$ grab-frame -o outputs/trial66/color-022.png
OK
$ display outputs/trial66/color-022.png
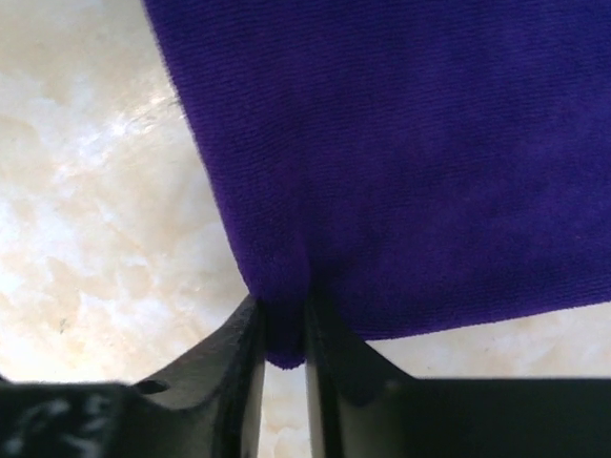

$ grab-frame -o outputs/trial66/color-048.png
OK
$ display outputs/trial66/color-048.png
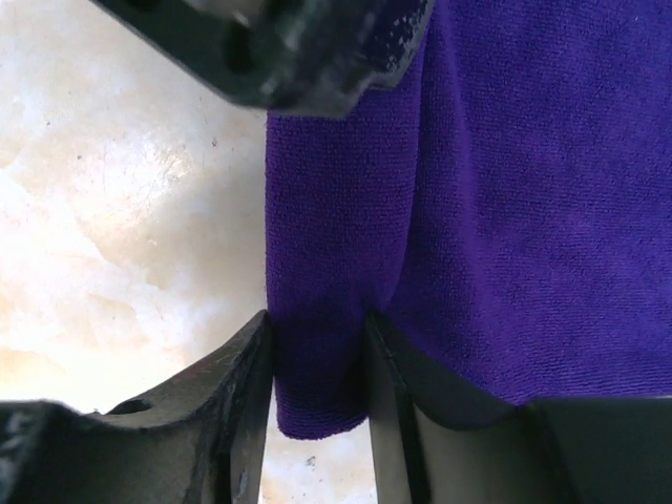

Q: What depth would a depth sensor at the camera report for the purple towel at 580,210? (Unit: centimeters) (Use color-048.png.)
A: 15
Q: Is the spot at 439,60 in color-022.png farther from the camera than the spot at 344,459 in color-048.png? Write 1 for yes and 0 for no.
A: 0
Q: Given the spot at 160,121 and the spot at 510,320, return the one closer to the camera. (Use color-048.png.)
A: spot at 160,121
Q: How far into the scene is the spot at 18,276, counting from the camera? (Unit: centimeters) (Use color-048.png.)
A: 13
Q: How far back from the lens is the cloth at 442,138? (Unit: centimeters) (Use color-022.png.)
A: 13
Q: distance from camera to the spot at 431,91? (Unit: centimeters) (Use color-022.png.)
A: 12
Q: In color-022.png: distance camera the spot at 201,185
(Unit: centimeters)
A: 14
